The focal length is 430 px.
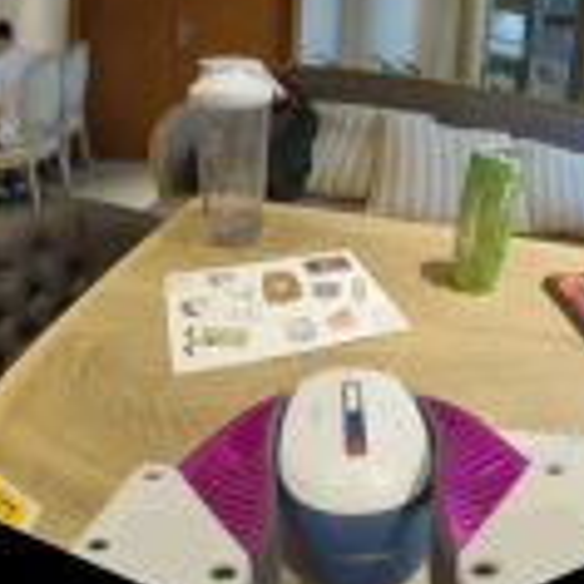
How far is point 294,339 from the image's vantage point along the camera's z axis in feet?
1.288

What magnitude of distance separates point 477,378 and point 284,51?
2949 mm

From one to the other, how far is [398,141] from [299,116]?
1.221 feet

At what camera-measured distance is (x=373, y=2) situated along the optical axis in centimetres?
231.1

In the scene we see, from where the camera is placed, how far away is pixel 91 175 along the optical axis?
9.746ft

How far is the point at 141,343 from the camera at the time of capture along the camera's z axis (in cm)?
38.2

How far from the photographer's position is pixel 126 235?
76.4 cm

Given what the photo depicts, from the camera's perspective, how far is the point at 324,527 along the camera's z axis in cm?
10.5

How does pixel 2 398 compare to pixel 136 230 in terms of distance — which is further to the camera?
pixel 136 230

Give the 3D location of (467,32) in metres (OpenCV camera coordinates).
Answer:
(1.029, -1.542, 2.096)

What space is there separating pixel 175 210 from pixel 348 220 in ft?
2.379

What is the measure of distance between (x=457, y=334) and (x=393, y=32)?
2.665m

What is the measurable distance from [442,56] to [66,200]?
258.5cm

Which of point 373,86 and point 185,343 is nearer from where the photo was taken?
point 185,343

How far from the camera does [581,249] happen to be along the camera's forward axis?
53.1cm

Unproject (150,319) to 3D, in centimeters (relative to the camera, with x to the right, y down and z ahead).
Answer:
(-14.0, 2.9, 41.3)

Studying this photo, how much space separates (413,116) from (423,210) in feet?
1.359

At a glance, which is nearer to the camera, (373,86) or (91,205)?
(91,205)

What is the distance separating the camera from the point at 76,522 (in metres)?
0.228

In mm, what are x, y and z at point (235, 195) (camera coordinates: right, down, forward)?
(-68, -111, 495)

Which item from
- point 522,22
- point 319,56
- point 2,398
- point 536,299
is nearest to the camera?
point 2,398

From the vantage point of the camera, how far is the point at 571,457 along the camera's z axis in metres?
0.259

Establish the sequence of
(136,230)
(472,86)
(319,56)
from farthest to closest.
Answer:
(319,56) → (472,86) → (136,230)
